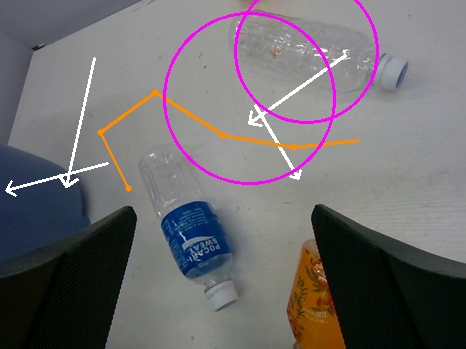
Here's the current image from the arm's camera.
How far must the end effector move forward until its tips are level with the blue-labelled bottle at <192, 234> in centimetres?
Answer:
~7.1 cm
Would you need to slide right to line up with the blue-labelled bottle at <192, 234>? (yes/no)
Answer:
no
